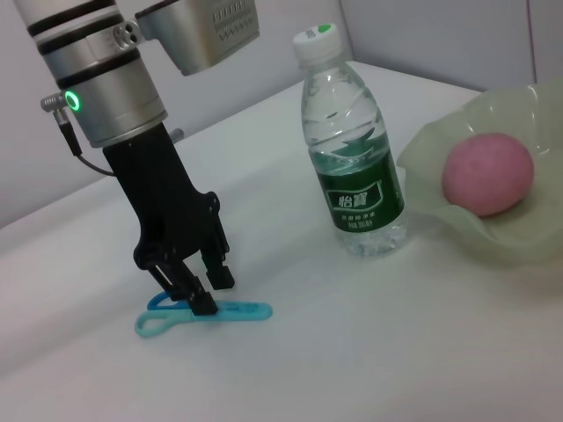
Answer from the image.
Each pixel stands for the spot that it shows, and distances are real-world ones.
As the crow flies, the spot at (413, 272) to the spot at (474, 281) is 4.4 centimetres.
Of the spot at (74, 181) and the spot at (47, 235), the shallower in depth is the spot at (47, 235).
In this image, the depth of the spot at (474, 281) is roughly 36.9 centimetres.
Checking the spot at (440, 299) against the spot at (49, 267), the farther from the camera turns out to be the spot at (49, 267).
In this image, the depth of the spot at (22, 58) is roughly 69.1 centimetres.
